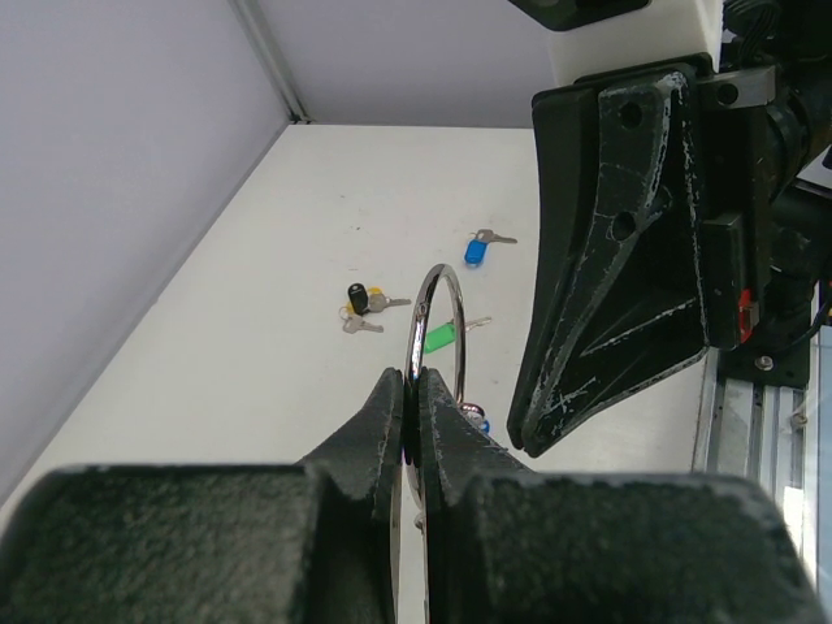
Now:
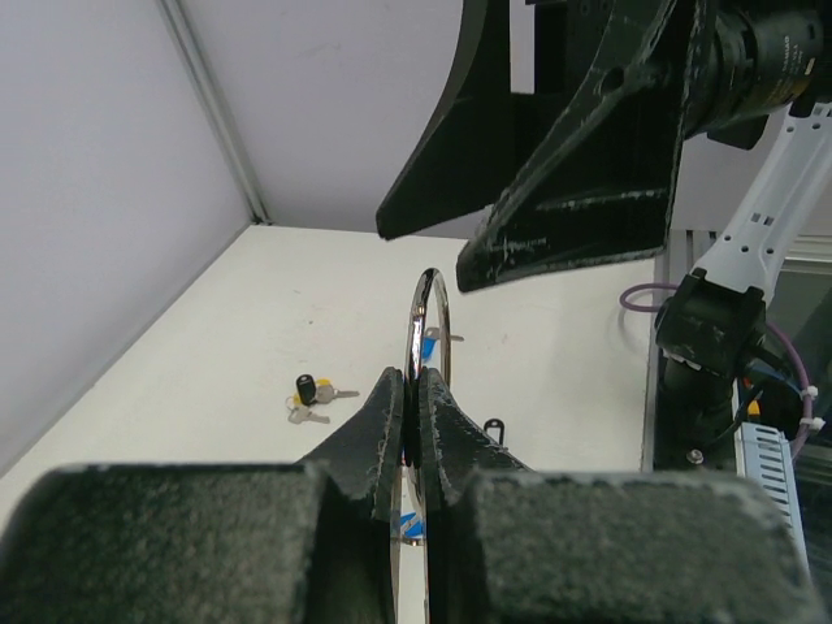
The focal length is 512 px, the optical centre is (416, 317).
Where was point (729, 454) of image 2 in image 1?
[803, 360]
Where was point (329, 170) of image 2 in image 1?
[367, 59]
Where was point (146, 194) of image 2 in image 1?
[180, 100]
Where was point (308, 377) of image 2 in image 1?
[359, 286]
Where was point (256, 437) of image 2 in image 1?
[313, 347]
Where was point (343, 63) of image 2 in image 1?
out of view
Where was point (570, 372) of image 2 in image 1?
hidden
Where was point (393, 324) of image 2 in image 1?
[442, 228]
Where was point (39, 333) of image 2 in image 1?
[100, 252]
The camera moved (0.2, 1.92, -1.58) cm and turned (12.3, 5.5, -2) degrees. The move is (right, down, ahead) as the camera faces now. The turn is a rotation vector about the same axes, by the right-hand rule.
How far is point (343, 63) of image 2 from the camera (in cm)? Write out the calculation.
In image 1: out of view, so can't triangulate
Depth: about 74.2 cm
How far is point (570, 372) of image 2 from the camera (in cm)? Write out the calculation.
In image 1: hidden, so can't triangulate
Depth: about 58.6 cm
